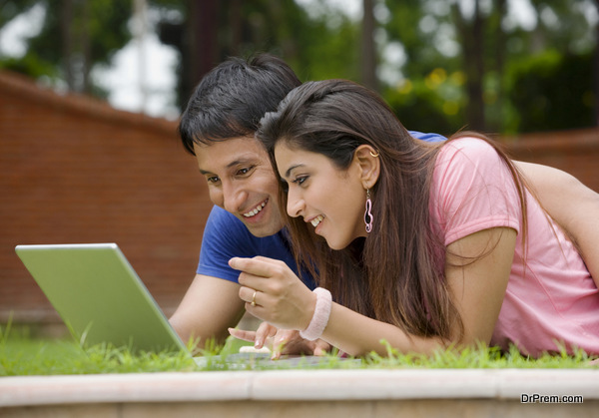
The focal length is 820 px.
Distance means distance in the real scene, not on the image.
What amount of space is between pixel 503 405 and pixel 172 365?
2.92 ft

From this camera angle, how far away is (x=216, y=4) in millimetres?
11062

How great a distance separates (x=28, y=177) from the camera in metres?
8.89

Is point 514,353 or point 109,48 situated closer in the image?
point 514,353

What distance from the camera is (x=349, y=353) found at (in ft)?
8.22

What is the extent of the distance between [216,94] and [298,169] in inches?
32.8

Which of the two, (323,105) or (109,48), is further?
(109,48)

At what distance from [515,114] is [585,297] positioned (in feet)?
39.1

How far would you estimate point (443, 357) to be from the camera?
2.24 m

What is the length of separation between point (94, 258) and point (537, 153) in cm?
673

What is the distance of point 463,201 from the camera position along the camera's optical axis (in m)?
2.47

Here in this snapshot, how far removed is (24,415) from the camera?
1.98 metres

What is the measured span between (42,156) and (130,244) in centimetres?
136

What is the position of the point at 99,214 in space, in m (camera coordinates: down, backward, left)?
(0.07, -8.88, 2.18)

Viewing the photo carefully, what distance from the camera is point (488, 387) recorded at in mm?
1845

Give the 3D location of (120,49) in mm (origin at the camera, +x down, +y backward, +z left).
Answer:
(-4819, -24641, 5406)

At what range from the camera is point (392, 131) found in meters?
2.65

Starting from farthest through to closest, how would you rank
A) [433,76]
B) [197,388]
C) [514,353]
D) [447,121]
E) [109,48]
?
[109,48] > [433,76] > [447,121] > [514,353] > [197,388]

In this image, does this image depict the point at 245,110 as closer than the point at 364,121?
No

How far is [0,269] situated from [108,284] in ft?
23.0

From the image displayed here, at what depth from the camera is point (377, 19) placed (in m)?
20.5

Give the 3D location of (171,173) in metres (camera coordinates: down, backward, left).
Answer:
(-0.39, -8.80, 1.38)

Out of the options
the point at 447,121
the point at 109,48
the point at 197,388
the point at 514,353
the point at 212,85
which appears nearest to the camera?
the point at 197,388
